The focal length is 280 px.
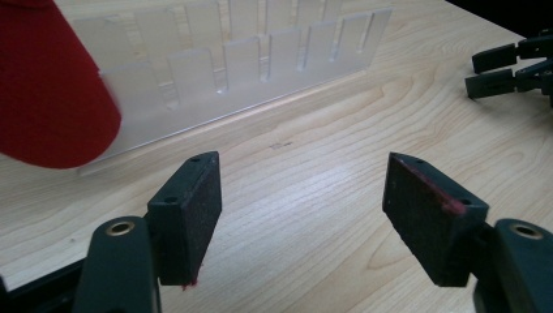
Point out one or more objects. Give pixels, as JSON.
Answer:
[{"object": "clear plastic slotted rack", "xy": [261, 59]}]

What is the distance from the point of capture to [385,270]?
203mm

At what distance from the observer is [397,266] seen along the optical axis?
205mm

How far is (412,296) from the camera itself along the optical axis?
19.3cm
